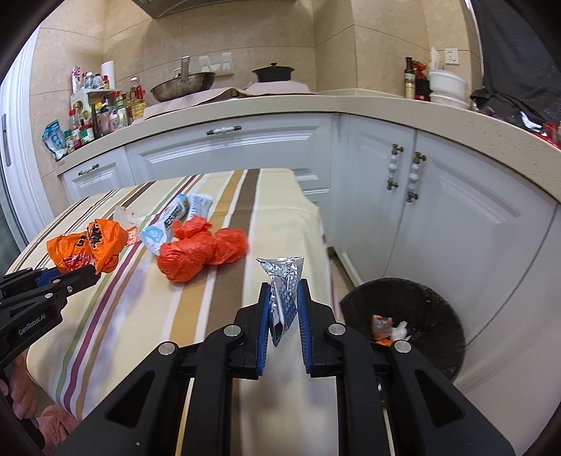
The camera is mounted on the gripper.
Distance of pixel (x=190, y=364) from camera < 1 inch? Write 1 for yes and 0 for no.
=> 0
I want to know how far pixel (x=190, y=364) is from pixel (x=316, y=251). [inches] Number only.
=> 7.6
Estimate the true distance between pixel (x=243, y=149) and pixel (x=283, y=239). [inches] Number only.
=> 21.8
